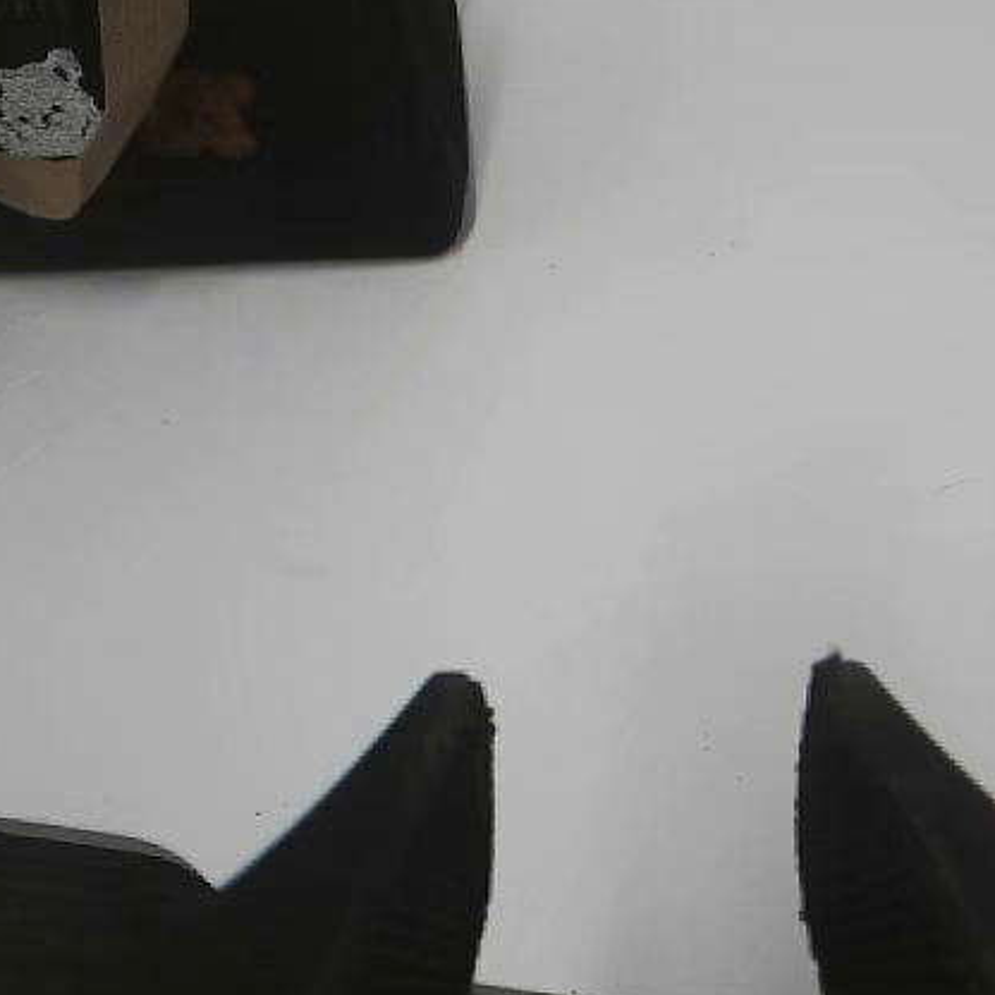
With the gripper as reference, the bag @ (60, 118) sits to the left.
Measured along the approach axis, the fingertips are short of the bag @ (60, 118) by 31cm.
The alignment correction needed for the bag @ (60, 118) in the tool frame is 19cm to the left and 3cm up.
